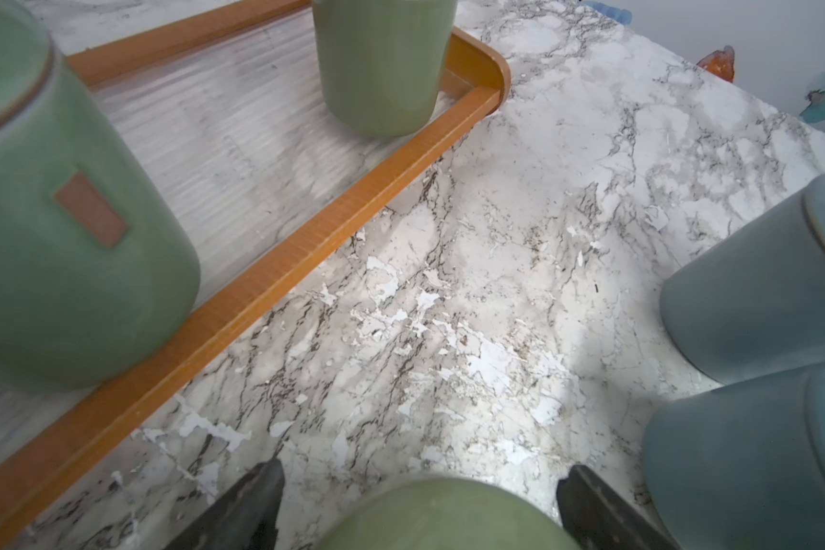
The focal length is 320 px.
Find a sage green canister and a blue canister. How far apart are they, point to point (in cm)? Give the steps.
Sage green canister: at (382, 40), depth ≈ 14.6 cm
Blue canister: at (769, 306), depth ≈ 16.0 cm
Offset in the image plane ≈ 22.2 cm
Depth offset = 16.0 − 14.6 = 1.4 cm
Total distance = √(offset in the image plane² + depth offset²) = √(22.2² + 1.4²) = 22.2 cm
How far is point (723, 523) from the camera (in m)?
0.123
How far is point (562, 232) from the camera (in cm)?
23.1
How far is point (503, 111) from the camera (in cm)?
28.2
